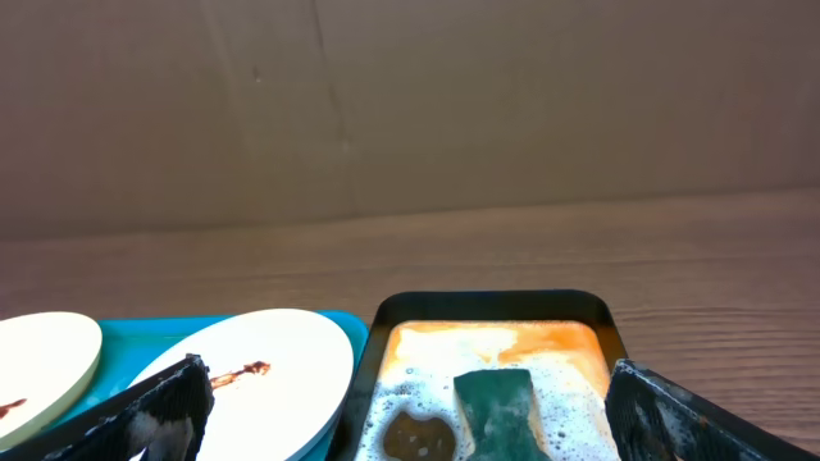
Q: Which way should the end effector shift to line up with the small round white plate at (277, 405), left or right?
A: Relative to the end effector, the small round white plate at (277, 405) falls on the left.
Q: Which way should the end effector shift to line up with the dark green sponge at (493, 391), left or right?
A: Relative to the end effector, the dark green sponge at (493, 391) falls on the right.
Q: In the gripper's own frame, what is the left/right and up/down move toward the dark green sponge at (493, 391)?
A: The in-plane displacement from the gripper axis to the dark green sponge at (493, 391) amounts to 5.7 centimeters right and 14.2 centimeters down.
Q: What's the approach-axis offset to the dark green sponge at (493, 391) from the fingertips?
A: Projected onto the approach axis, the distance from the fingertips to the dark green sponge at (493, 391) comes to 13.5 centimeters.
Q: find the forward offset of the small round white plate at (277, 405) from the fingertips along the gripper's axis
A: The axial distance from the jaws to the small round white plate at (277, 405) is 16.6 centimeters.
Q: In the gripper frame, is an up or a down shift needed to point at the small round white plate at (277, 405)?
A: In gripper coordinates, pointing straight at the small round white plate at (277, 405) requires the gripper to move down.
